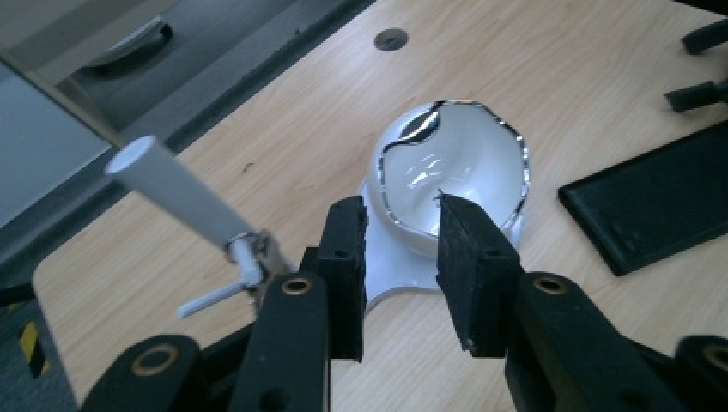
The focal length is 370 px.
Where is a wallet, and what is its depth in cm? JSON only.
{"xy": [648, 206], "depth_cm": 32.8}
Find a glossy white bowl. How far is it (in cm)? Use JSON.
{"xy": [450, 150], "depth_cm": 36.4}
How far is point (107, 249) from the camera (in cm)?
43.1
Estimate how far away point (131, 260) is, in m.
0.418
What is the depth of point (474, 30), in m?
0.499
